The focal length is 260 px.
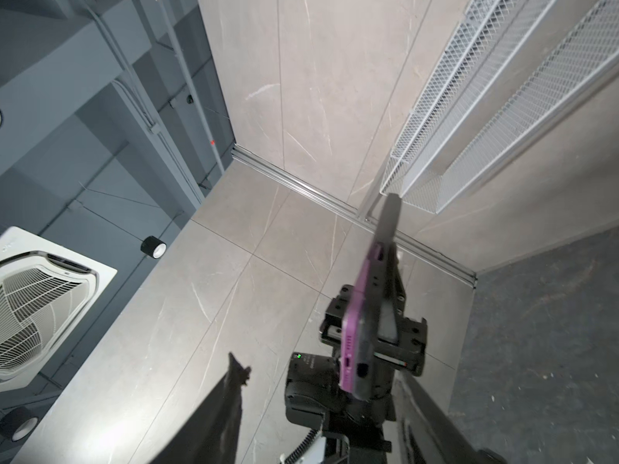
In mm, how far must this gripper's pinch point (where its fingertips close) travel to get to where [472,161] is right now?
489

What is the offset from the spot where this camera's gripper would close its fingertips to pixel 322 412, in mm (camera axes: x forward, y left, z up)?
(180, -11, -128)

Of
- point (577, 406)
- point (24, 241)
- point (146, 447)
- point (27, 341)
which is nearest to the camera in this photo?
point (577, 406)

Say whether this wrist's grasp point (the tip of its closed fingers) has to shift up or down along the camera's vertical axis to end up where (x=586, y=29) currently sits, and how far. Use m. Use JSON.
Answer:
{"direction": "up", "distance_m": 0.272}

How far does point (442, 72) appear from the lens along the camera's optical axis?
40.6cm

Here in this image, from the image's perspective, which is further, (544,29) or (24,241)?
(24,241)

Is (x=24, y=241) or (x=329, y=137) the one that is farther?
(x=24, y=241)

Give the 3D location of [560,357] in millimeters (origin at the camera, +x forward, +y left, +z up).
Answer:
(453, -453, -213)

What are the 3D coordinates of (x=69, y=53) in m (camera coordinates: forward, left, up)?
(1.592, 1.420, 0.998)

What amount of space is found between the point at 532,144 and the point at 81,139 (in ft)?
10.559

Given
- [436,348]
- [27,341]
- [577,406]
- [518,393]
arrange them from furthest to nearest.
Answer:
[27,341]
[436,348]
[518,393]
[577,406]

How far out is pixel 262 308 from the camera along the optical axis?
0.806m

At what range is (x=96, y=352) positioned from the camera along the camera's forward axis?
72.7cm

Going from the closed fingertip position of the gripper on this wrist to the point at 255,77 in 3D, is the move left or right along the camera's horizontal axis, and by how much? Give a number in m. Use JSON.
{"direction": "left", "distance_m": 0.134}

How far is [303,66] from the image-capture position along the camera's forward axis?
0.558 m

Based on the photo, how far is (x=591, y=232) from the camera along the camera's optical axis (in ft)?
1.655

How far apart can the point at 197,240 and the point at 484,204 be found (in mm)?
834

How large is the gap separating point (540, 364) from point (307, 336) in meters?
0.548

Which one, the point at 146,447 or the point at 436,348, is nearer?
the point at 146,447

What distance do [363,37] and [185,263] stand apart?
742mm

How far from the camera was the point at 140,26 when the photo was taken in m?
1.910

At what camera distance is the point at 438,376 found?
771mm

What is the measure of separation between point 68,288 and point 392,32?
2484 millimetres

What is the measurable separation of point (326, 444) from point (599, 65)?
0.461 meters

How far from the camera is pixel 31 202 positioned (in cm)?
226.4

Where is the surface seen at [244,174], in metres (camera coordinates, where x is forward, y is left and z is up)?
(0.963, 0.239, 0.198)

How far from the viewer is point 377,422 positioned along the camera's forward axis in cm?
27.1
